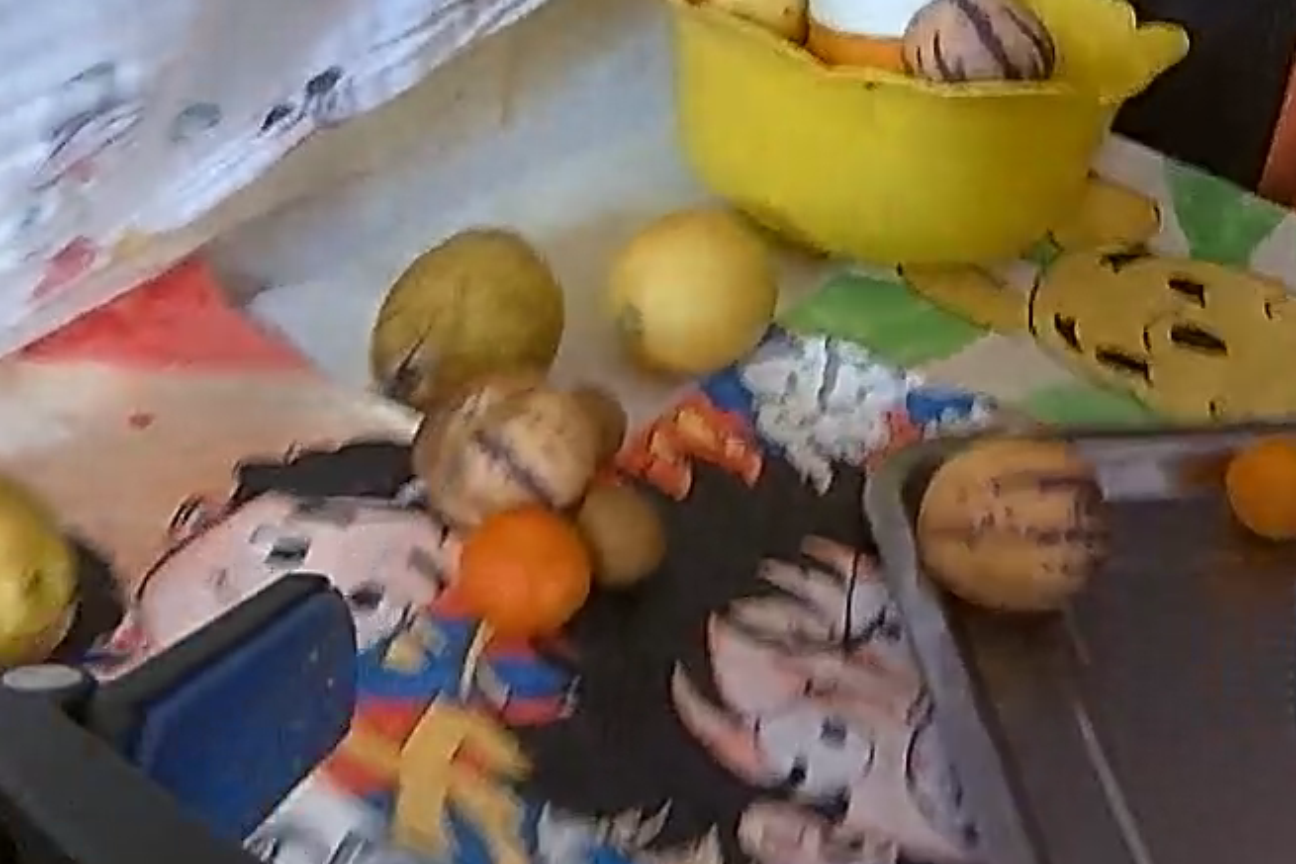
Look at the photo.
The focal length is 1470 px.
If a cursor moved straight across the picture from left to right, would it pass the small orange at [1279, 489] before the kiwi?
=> No
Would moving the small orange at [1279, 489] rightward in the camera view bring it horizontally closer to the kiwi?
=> No
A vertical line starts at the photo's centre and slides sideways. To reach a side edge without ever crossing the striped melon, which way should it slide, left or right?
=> Left
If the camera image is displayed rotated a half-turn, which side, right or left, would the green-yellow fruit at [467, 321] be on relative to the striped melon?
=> Right
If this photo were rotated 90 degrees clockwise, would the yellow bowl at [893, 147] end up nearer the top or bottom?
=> Bottom
